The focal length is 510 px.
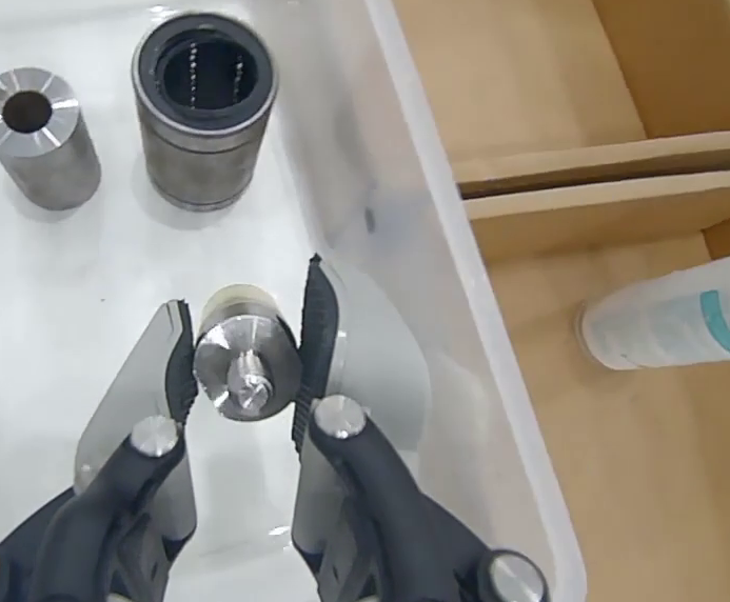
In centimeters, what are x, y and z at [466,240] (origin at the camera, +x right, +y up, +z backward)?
(2.8, 1.8, -15.5)

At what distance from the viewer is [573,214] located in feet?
0.72

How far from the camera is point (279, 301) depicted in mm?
233

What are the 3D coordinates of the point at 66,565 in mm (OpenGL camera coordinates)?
(-39, -35, -59)

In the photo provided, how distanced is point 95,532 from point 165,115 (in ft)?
0.46

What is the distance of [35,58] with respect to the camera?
0.716ft

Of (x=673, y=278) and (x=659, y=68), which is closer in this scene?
(x=673, y=278)

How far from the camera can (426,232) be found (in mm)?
164

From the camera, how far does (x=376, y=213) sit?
0.626 ft

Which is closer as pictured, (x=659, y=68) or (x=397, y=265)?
(x=397, y=265)

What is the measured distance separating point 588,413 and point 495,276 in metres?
0.08

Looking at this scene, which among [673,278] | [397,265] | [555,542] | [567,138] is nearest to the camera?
[555,542]

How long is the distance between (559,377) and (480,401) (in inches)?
4.95

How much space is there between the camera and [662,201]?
233mm

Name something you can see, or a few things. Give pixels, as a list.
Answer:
- clear plastic bin [409, 188]
- small polished steel stepped cylinder [238, 369]

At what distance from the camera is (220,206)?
0.23 m

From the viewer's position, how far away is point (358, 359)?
0.338 feet

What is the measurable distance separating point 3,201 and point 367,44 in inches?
6.75
